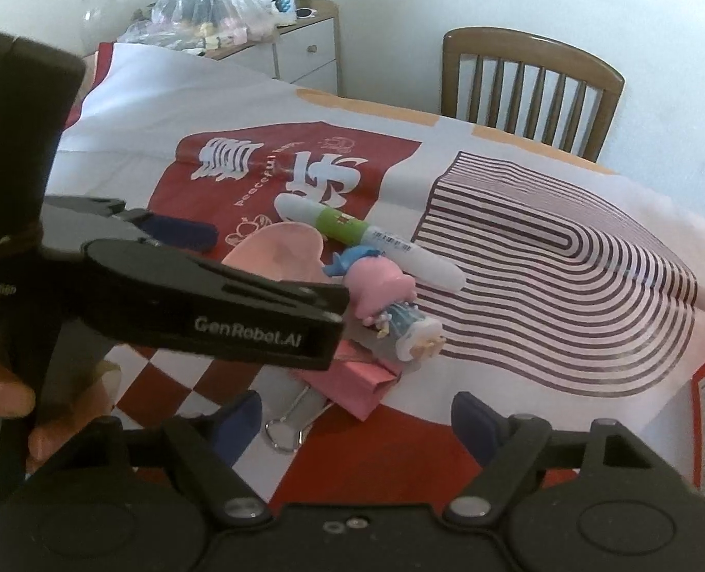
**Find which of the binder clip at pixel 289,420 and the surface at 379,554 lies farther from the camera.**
The binder clip at pixel 289,420.

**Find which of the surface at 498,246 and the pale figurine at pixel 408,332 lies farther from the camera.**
The surface at 498,246.

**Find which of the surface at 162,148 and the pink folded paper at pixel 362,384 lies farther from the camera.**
The surface at 162,148.

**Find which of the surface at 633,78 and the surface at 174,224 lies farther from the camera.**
The surface at 633,78.

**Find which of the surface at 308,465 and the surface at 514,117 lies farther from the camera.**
The surface at 514,117.

